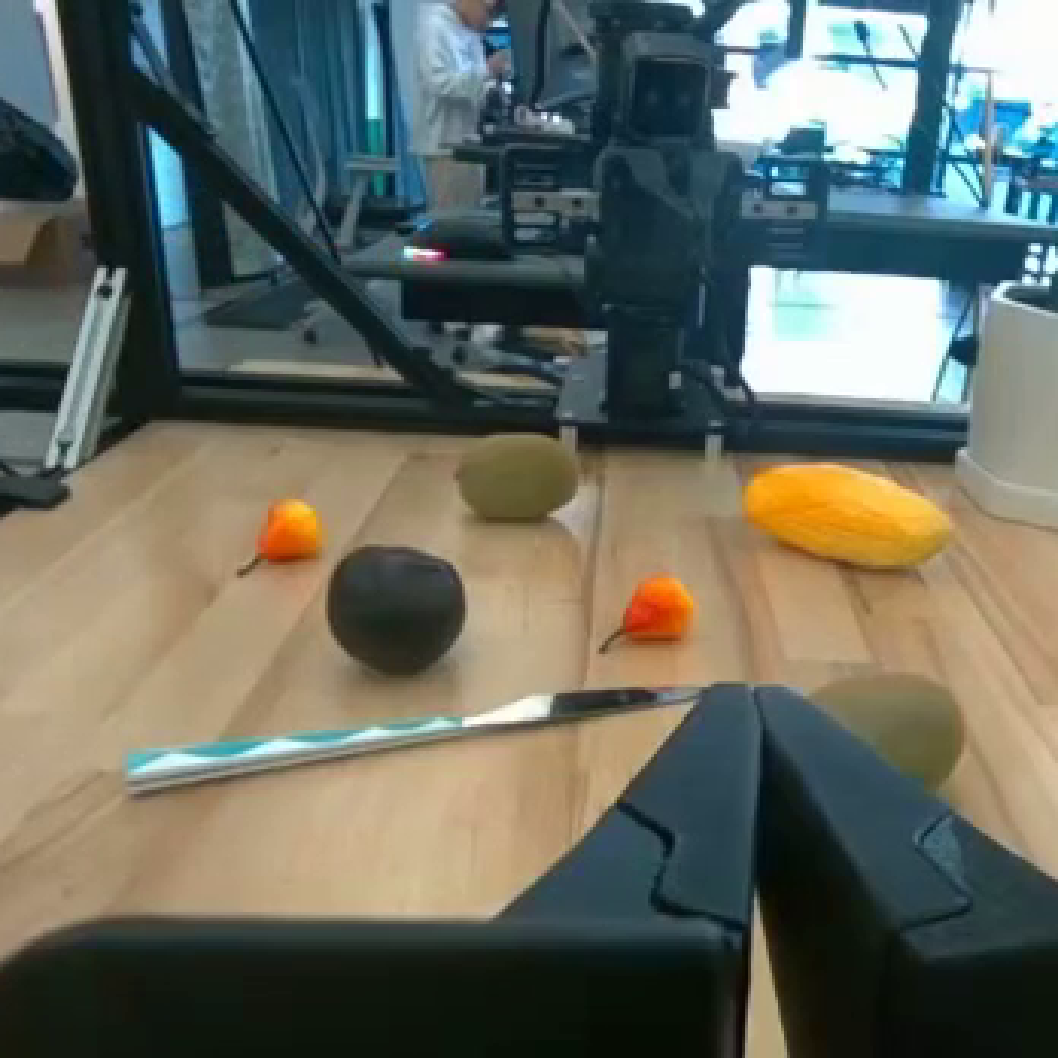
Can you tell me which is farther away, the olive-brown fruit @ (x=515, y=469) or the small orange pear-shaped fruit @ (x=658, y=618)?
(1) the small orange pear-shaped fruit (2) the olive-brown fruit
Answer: 2
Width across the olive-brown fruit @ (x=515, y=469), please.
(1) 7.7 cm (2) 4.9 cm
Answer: 2
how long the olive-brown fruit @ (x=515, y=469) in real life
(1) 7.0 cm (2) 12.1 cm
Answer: 1
